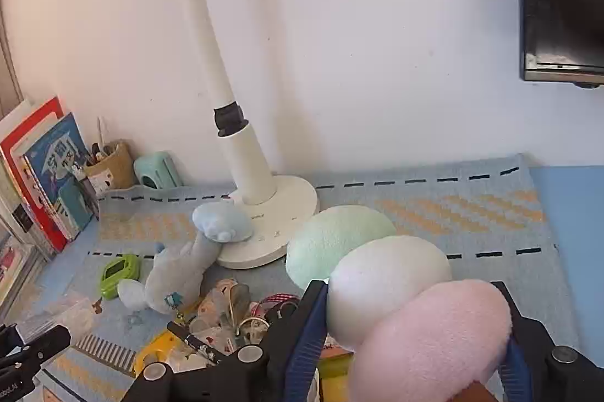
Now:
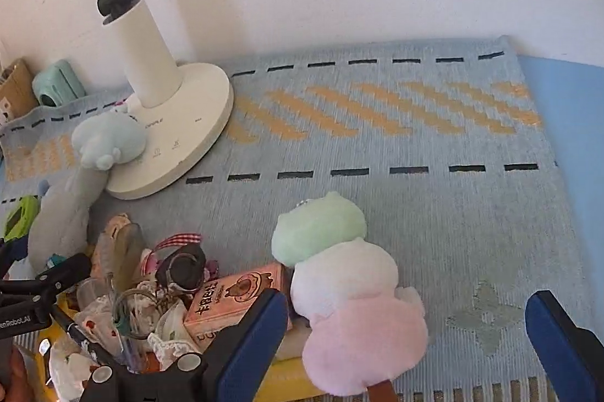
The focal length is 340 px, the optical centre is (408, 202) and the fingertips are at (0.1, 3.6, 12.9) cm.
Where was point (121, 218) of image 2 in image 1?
[230, 280]
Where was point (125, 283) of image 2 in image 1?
[237, 321]
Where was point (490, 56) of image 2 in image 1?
[509, 172]
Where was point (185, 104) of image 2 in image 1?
[283, 205]
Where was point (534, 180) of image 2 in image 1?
[538, 259]
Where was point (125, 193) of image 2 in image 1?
[235, 263]
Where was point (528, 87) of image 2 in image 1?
[537, 193]
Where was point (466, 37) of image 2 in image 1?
[491, 158]
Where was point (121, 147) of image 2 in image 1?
[236, 229]
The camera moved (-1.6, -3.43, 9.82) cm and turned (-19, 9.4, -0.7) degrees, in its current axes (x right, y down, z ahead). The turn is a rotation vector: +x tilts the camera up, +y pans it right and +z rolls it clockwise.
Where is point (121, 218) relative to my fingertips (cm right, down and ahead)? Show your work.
In image 1: (230, 280)
Lens distortion: too large to triangulate
Estimated depth: about 19.3 cm
Right of the camera: about -22.2 cm
Down from the camera: about 1.2 cm
From the fingertips = (right, down, depth) - fingertips = (-22.2, 1.2, 19.3) - (0.1, 3.6, 12.9) = (-22.3, -2.4, 6.4) cm
If I closed now, would that point be between the fingertips? no
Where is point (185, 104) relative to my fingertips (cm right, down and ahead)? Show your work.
In image 1: (283, 205)
Lens distortion: too large to triangulate
Estimated depth: about 24.4 cm
Right of the camera: about -19.6 cm
Down from the camera: about -8.6 cm
From the fingertips = (right, down, depth) - fingertips = (-19.6, -8.6, 24.4) - (0.1, 3.6, 12.9) = (-19.7, -12.2, 11.5) cm
If I closed now, would that point be between the fingertips? no
